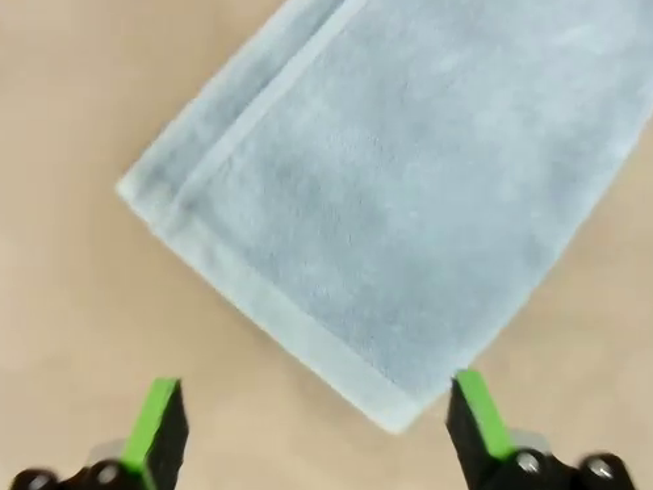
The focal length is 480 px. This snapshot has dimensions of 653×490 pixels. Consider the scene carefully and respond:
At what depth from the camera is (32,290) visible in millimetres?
205

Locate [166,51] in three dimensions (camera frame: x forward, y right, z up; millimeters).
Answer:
(193, -71, 87)

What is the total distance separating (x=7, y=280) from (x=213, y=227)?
0.113m

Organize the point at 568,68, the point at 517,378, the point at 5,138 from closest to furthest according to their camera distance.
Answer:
1. the point at 5,138
2. the point at 568,68
3. the point at 517,378

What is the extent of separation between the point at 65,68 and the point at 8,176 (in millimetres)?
59

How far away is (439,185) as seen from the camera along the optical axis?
0.711ft

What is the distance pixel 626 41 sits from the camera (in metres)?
0.213

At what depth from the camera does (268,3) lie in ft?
0.636

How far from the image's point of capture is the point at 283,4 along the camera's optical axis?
195mm

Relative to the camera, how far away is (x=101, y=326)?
212mm

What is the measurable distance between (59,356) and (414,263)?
184 millimetres

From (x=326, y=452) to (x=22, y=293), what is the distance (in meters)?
0.178

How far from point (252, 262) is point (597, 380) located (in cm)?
21.3

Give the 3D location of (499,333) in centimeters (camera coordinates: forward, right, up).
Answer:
(23.4, 9.0, -4.5)

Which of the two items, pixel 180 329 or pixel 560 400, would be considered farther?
pixel 560 400

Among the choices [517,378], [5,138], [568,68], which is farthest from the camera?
[517,378]

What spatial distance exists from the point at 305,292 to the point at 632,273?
189 millimetres

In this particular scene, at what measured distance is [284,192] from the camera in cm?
21.0

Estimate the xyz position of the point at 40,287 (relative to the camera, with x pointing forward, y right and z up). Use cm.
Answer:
(20.5, -14.1, -2.0)

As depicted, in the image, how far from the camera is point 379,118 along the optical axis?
209 millimetres

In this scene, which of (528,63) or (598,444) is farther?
(598,444)

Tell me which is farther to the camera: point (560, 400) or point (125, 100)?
point (560, 400)

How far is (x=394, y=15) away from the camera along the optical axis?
0.200 meters
